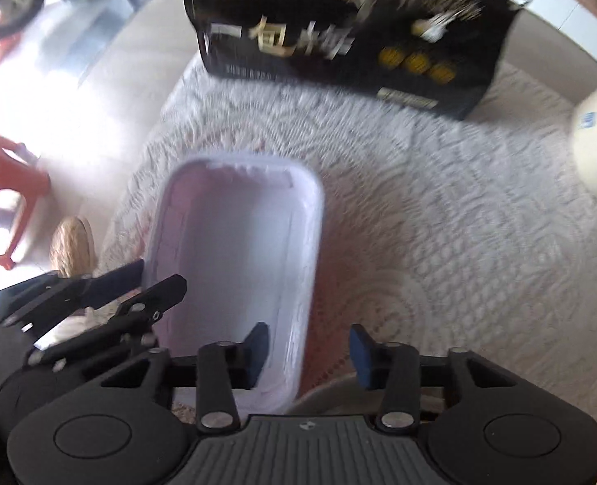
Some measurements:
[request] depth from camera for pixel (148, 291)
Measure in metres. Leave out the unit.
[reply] 0.161
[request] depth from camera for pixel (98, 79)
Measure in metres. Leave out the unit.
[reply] 0.792
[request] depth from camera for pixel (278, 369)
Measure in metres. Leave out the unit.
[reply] 0.210
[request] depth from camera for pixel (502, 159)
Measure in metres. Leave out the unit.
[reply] 0.227
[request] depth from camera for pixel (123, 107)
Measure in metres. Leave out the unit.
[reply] 0.748
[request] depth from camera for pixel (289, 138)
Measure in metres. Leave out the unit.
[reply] 0.241
